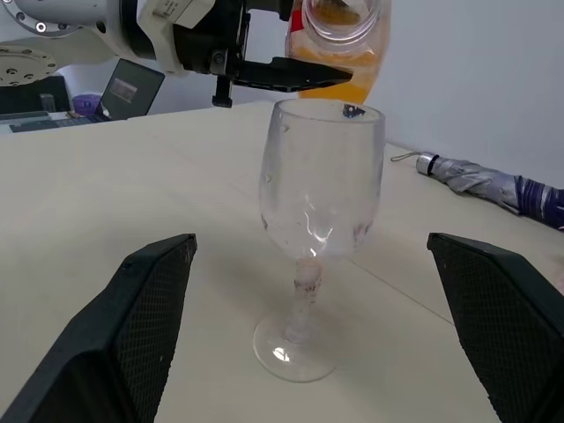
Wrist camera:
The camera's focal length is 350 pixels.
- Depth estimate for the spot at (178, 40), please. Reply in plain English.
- The distance between the camera and the spot at (178, 40) comes out to 218 mm.
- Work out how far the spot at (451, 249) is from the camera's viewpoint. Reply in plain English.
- The z-distance from the camera to the spot at (451, 249) is 92 mm.
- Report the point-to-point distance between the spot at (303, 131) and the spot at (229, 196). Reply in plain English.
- The distance from the spot at (303, 131) to the spot at (229, 196) is 303 mm.
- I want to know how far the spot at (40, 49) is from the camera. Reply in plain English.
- In camera coordinates, the spot at (40, 49) has a depth of 237 mm.
